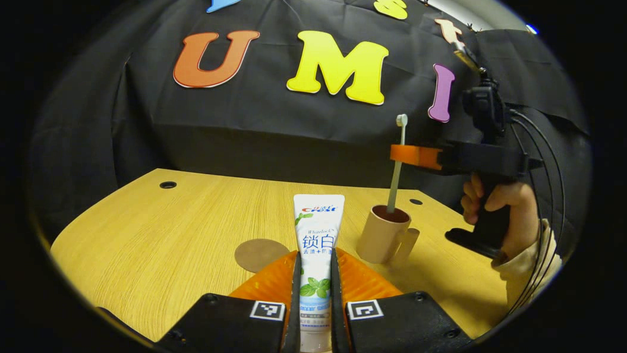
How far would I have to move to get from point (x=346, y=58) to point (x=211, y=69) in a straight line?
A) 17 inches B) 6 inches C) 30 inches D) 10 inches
A) 17 inches
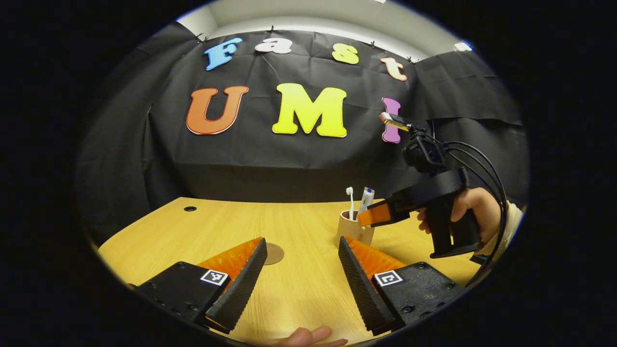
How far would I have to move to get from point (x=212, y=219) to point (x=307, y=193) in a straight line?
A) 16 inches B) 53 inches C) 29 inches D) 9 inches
A) 16 inches
